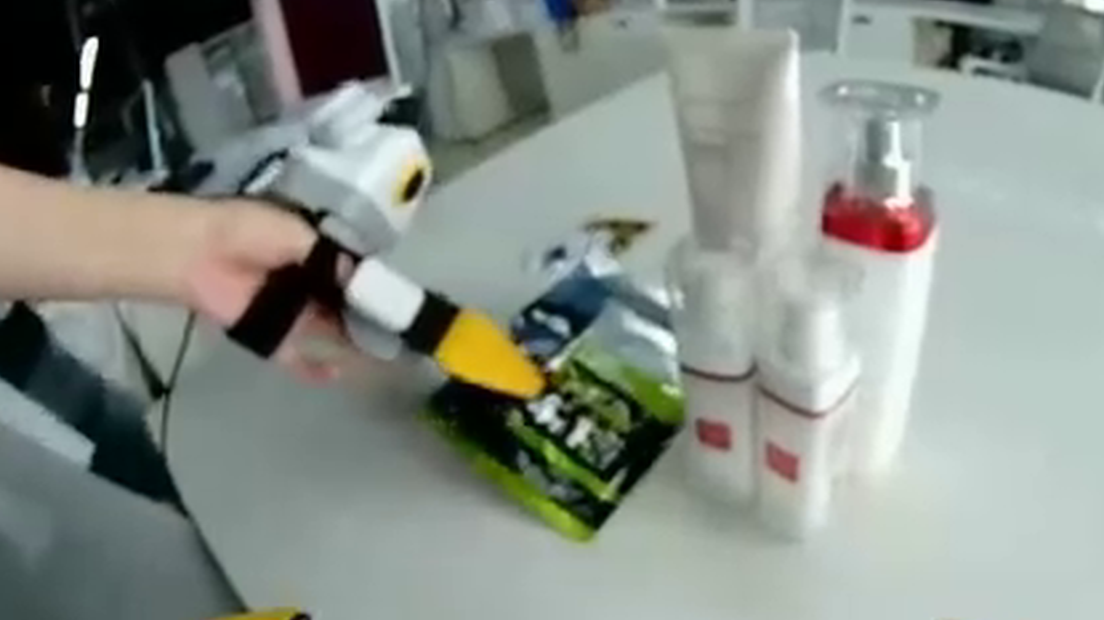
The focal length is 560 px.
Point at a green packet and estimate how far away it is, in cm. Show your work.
Position in the image: (570, 453)
Opposite edges: (512, 328), (651, 468)
Span in the image = sqrt((651 - 512)**2 + (468 - 328)**2) = 197 px
Real span ~ 10.1 cm
Distance = focal length * real span / span in the image = 560 * 10.1 / 197 = 28.7 cm
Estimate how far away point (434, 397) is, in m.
0.291
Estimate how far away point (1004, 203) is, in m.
0.392
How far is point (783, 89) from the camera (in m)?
0.152
